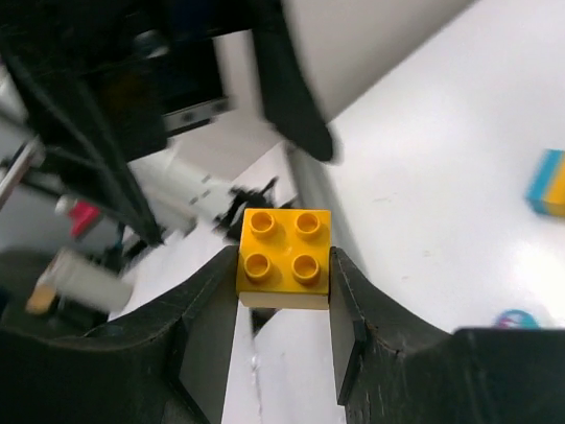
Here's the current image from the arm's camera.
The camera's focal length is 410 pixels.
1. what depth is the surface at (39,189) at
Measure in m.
1.402 meters
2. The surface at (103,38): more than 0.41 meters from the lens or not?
no
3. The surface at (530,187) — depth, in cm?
42.7 centimeters
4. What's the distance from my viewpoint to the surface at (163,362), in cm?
6.9 centimeters
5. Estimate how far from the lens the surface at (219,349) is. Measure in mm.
112 millimeters
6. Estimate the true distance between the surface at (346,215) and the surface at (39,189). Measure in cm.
119.2 centimeters
